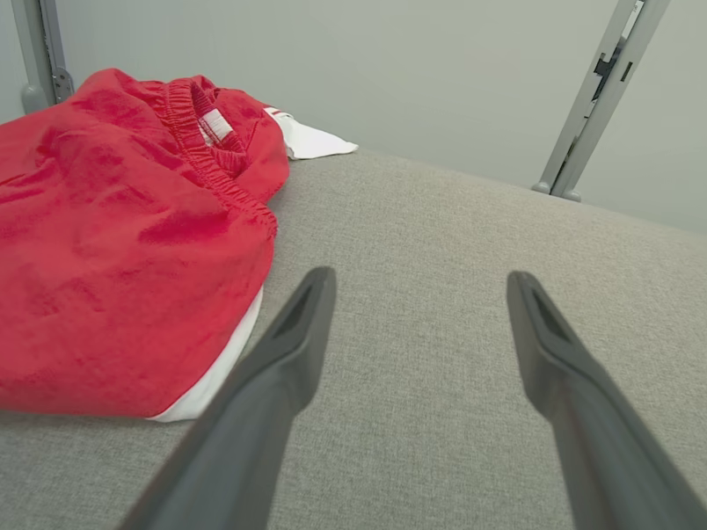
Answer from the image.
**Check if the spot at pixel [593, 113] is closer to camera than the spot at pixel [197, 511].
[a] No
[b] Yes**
a

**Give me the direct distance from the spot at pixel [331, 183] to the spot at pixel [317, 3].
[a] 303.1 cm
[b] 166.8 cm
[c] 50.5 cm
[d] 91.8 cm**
c

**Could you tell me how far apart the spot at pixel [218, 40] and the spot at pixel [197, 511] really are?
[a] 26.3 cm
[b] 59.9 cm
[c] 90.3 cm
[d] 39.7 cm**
c

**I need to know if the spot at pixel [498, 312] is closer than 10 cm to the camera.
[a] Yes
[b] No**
b

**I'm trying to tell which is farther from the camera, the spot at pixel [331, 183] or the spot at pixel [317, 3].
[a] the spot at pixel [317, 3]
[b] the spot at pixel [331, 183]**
a

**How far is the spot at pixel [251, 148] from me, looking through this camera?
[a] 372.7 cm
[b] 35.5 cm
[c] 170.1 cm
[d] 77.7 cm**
b

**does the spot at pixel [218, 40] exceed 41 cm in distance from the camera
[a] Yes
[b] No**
a

